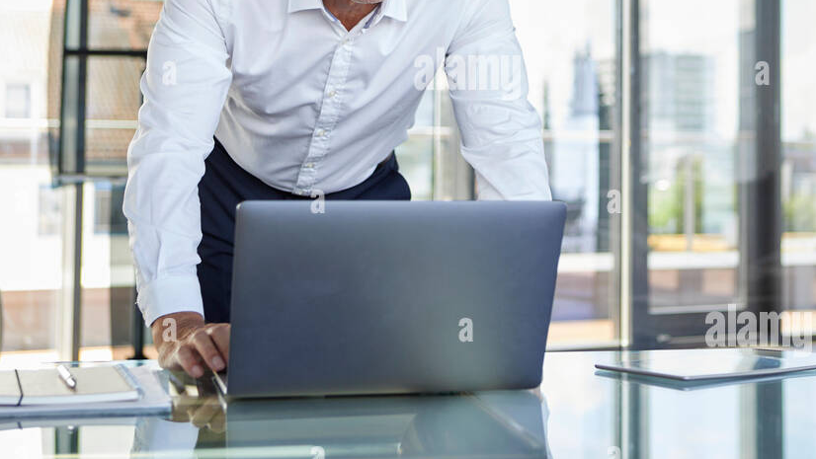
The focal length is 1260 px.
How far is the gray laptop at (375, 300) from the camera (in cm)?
134.7
